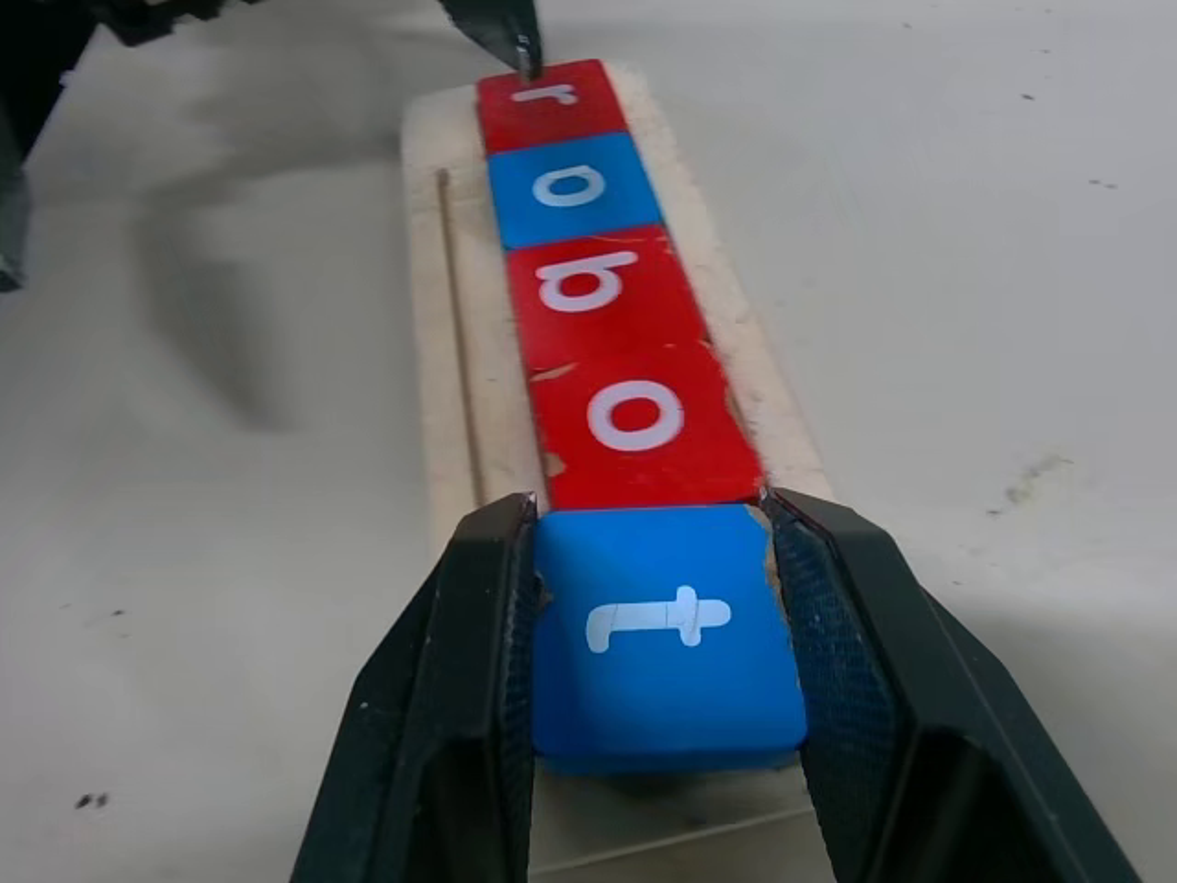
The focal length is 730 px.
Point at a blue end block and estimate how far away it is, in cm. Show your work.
Location: (664, 653)
Endpoints: (661, 510), (671, 771)
Size in the image = √((671 - 661)² + (771 - 510)²) = 261 px
True size ≈ 3.1 cm
Distance from the camera = focal length · true size / size in the image = 730 · 3.1 / 261 = 8.7 cm
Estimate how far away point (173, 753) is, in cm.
10.1
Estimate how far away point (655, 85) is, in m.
0.187
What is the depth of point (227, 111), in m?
0.195
